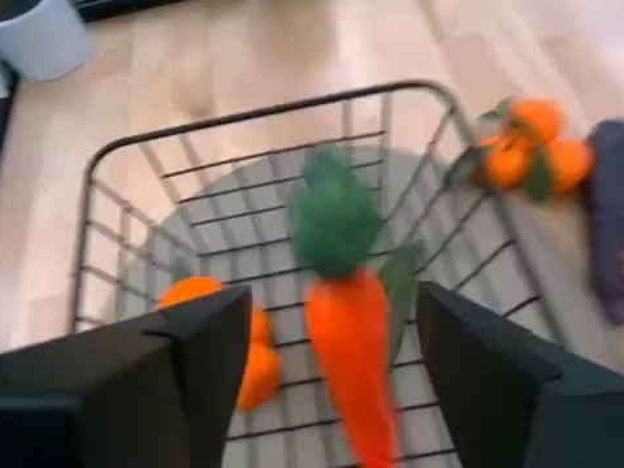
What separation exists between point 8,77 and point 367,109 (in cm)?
43.1

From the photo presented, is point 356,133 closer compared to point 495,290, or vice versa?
point 495,290

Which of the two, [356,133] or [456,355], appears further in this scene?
[356,133]

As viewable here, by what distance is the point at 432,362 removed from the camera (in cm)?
9.3

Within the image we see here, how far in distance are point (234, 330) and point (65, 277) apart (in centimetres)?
33.9

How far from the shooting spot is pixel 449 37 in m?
0.45

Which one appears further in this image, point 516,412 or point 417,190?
point 417,190

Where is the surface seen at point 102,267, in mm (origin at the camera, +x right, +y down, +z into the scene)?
(-178, 28, 349)

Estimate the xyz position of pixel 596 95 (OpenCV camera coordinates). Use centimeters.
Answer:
(25.9, -12.7, 39.5)

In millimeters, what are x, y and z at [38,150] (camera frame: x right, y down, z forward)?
(-293, -90, 435)

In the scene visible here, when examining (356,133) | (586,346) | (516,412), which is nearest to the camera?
(516,412)

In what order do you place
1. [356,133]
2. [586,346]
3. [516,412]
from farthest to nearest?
[356,133], [586,346], [516,412]

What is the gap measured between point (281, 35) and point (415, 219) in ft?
0.94

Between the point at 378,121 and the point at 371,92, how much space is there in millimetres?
156

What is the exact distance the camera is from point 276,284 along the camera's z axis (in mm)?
337

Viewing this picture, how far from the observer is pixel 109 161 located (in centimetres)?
41.5

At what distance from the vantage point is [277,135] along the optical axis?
1.342 ft

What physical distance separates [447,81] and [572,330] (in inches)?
10.21

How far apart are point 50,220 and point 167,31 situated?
0.27 meters

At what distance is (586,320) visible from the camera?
0.28 meters

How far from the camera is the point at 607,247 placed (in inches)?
12.06

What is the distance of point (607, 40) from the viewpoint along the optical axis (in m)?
0.42

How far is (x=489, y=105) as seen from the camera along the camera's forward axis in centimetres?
40.2
